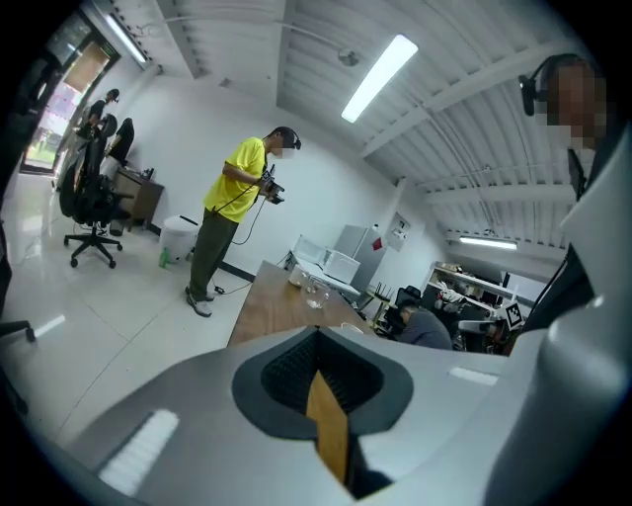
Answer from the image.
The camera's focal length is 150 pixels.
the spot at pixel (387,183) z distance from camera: 2.50m
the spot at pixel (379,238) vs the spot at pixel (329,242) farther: The spot at pixel (329,242)
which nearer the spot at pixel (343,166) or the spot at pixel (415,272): The spot at pixel (343,166)
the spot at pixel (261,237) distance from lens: 2.11m
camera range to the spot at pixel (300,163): 2.08m
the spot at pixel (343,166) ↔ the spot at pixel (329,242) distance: 1.29m
